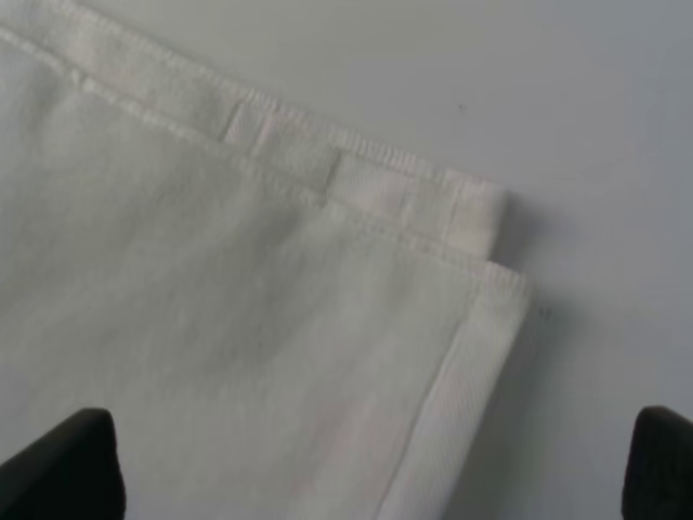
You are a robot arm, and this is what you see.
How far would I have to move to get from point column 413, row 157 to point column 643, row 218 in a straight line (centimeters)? Going straight from point column 413, row 157 to point column 643, row 218 covers 9.4 cm.
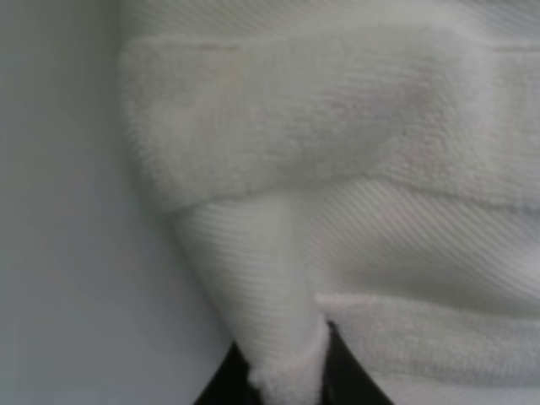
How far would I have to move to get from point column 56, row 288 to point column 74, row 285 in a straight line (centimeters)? Going straight from point column 56, row 288 to point column 74, row 285 covers 0.4 cm.
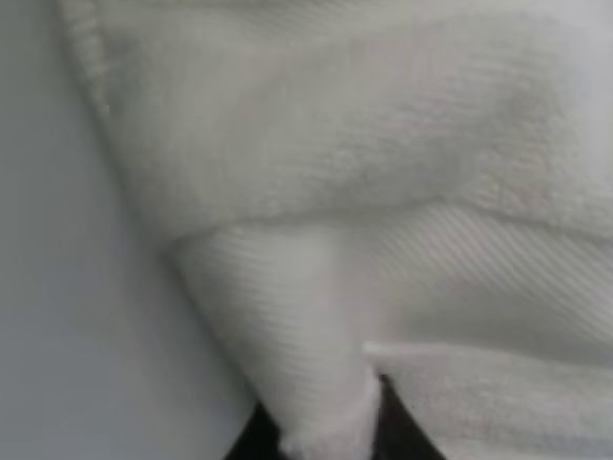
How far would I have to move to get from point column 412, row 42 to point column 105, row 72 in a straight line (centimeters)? Going straight from point column 412, row 42 to point column 105, row 72 covers 4.7 cm.
